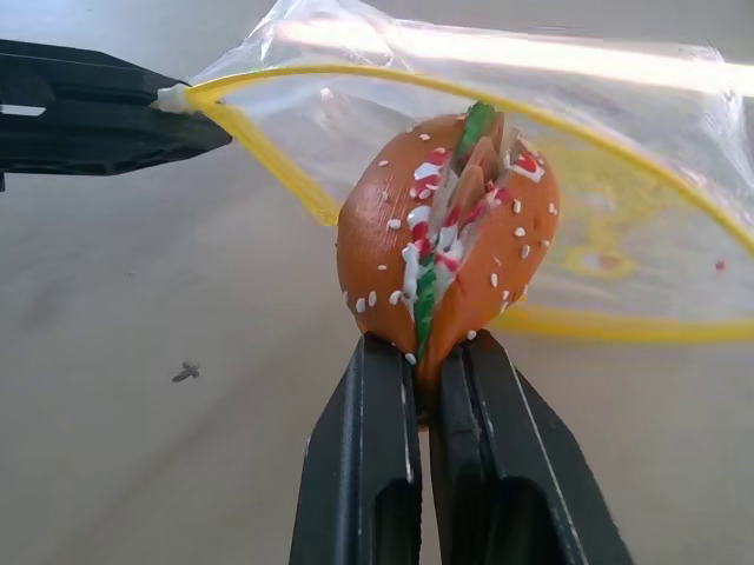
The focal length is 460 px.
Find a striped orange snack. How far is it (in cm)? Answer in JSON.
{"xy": [449, 218], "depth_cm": 8.1}
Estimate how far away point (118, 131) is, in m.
0.13
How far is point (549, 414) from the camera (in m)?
0.07
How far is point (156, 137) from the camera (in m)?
0.13
